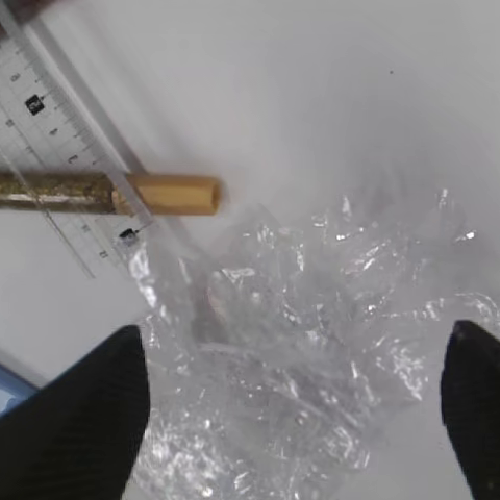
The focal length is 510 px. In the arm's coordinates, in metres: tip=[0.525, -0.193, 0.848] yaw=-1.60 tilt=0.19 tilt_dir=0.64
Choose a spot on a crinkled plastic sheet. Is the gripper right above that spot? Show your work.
Crinkled plastic sheet: at (286, 341)
Spot straight below the gripper: (310, 254)
Offset right in the image ~ -0.008 m
Offset up in the image ~ -0.033 m
Image right, in the arm's axes = (cos(yaw), sin(yaw)) = (cos(-1.60), sin(-1.60)) = (-0.029, -1.000)
Image up, in the arm's axes = (-sin(yaw), cos(yaw)) = (1.000, -0.029)
Move = offset right * image right + offset up * image up = -0.008 * (-0.029, -1.000) + (-0.033) * (1.000, -0.029) = (-0.033, 0.009) m
Goal = tip + move = (0.525, -0.193) + (-0.033, 0.009) = (0.492, -0.184) m
Distance to move = sqrt((-0.033)**2 + 0.009**2) = 0.034 m
Lined up (within 0.02 m)? 0.034 >= 0.02, so no
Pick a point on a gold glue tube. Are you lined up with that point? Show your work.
Gold glue tube: at (168, 195)
Spot straight below the gripper: (310, 254)
Offset right in the image ~ -0.048 m
Offset up in the image ~ 0.023 m
Image right, in the arm's axes = (cos(yaw), sin(yaw)) = (cos(-1.60), sin(-1.60)) = (-0.029, -1.000)
Image up, in the arm's axes = (-sin(yaw), cos(yaw)) = (1.000, -0.029)
Move = offset right * image right + offset up * image up = -0.048 * (-0.029, -1.000) + 0.023 * (1.000, -0.029) = (0.024, 0.047) m
Goal = tip + move = (0.525, -0.193) + (0.024, 0.047) = (0.549, -0.146) m
Distance to move = sqrt(0.024**2 + 0.047**2) = 0.053 m
Lined up (within 0.02 m)? 0.053 >= 0.02, so no
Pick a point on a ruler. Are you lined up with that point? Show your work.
Ruler: at (29, 117)
Spot straight below the gripper: (310, 254)
Offset right in the image ~ -0.093 m
Offset up in the image ~ 0.047 m
Image right, in the arm's axes = (cos(yaw), sin(yaw)) = (cos(-1.60), sin(-1.60)) = (-0.029, -1.000)
Image up, in the arm's axes = (-sin(yaw), cos(yaw)) = (1.000, -0.029)
Move = offset right * image right + offset up * image up = -0.093 * (-0.029, -1.000) + 0.047 * (1.000, -0.029) = (0.050, 0.092) m
Goal = tip + move = (0.525, -0.193) + (0.050, 0.092) = (0.575, -0.101) m
Distance to move = sqrt(0.050**2 + 0.092**2) = 0.105 m
Lined up (within 0.02 m)? 0.105 >= 0.02, so no
